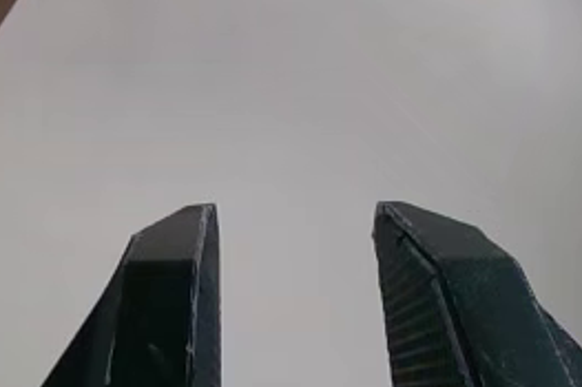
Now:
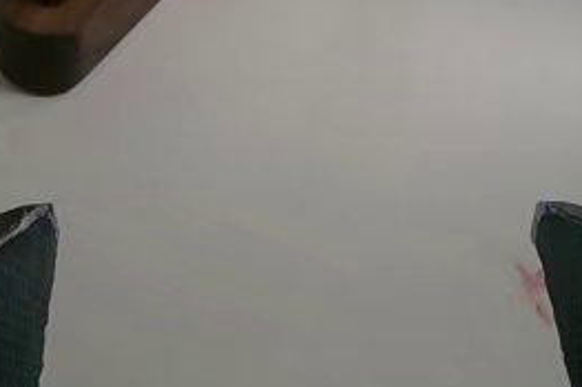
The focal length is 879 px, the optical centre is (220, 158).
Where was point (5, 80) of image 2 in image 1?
out of view
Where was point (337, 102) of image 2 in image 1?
out of view
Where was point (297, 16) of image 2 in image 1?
out of view
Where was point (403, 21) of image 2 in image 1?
hidden
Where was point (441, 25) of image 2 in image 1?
hidden
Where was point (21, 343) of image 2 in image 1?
on the gripper
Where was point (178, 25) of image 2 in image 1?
out of view
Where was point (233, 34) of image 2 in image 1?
out of view
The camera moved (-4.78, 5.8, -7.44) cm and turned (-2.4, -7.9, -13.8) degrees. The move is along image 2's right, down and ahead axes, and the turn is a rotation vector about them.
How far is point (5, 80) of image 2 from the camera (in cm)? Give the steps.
Match in image 1: out of view, so can't triangulate
Depth: about 21.3 cm
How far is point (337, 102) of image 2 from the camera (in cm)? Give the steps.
Match in image 1: out of view, so can't triangulate
Depth: about 22.5 cm
